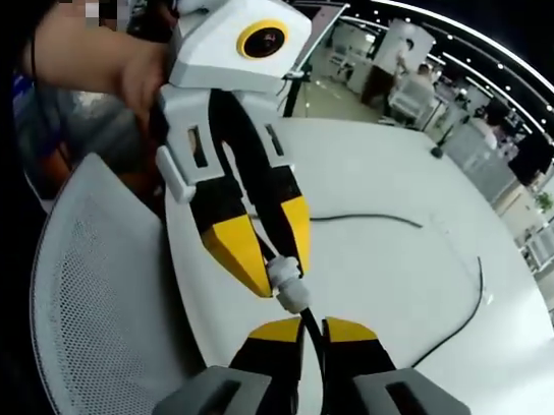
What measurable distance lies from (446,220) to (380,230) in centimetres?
28.2

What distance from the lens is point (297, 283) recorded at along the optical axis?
11.2 cm

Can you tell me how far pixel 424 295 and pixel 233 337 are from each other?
1.103 feet

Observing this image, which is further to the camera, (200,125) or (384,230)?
(384,230)

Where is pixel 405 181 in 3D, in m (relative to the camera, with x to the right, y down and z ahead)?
(0.365, -0.078, 0.536)

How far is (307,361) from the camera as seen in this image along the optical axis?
0.727 ft

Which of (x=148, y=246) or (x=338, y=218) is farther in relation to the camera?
(x=338, y=218)

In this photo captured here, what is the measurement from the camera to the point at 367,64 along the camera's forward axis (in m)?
3.103

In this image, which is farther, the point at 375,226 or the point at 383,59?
the point at 383,59

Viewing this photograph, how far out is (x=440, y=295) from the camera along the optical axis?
1.023ft

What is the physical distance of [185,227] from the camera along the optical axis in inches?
12.49

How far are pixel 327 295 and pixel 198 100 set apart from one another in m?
0.288

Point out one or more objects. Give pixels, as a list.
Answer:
- black cable (313, 334)

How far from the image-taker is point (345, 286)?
0.303 meters

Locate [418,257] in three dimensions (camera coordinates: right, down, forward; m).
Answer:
(0.285, 0.103, 0.364)

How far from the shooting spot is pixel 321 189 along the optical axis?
433 mm

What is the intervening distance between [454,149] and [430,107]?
2.731 metres

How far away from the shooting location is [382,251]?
0.358 meters
